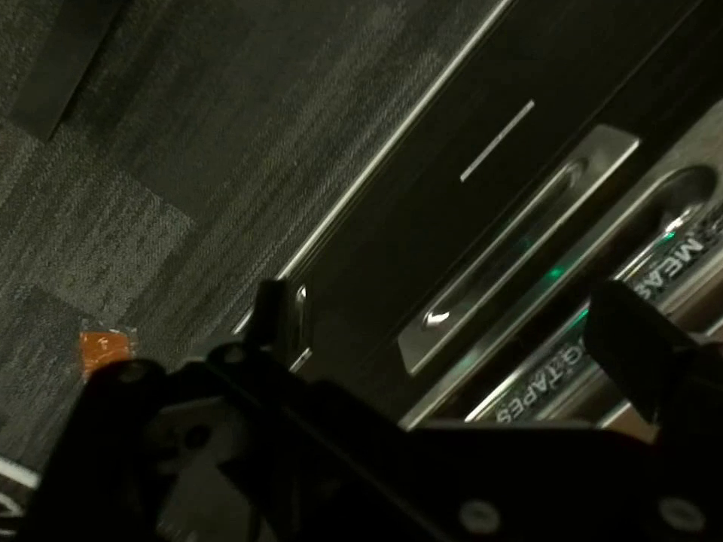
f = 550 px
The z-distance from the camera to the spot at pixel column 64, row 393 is 128 centimeters.
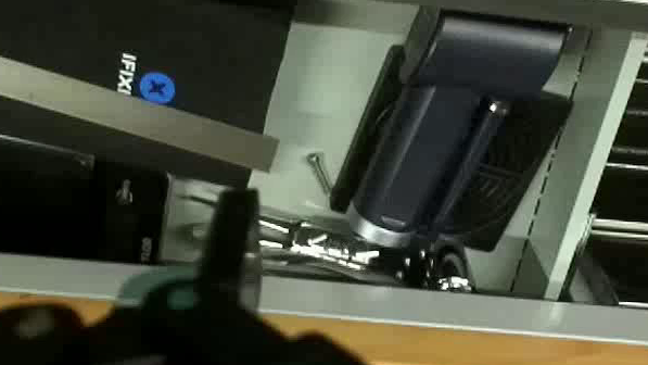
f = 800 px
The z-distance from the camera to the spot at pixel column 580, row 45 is 51 centimeters.
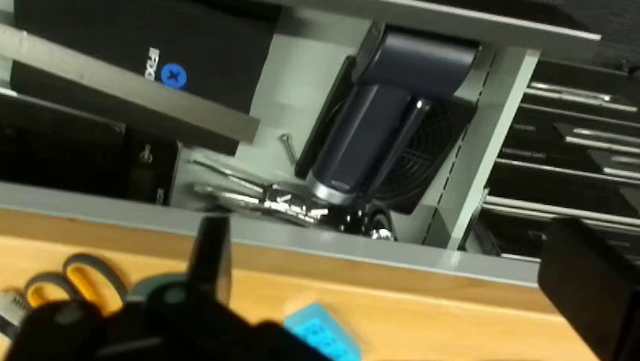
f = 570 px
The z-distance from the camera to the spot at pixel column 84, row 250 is 43 centimeters.
